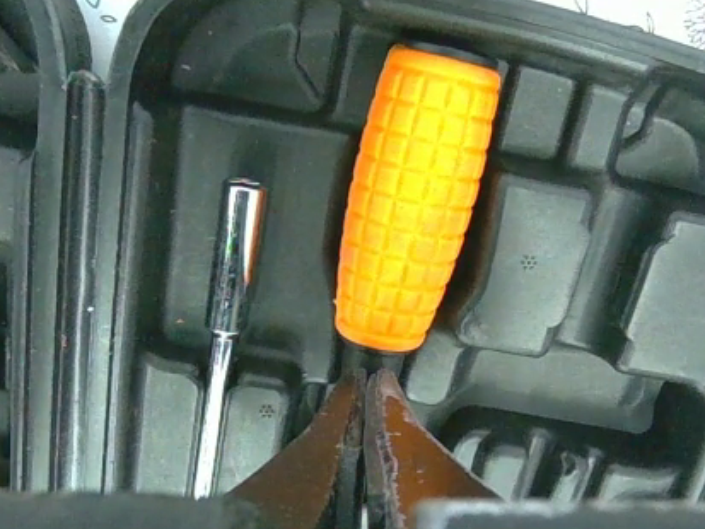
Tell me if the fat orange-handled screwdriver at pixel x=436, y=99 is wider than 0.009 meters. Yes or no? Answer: Yes
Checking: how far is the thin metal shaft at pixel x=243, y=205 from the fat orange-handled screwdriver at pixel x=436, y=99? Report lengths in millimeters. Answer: About 39 millimeters apart.
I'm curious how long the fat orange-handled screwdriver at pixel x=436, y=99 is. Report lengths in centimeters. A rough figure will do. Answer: Roughly 5 centimeters.
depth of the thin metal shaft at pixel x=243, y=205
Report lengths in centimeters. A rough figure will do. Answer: 12 centimeters or so.
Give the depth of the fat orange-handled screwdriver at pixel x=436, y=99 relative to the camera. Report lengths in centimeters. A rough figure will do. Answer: Estimated at 11 centimeters.
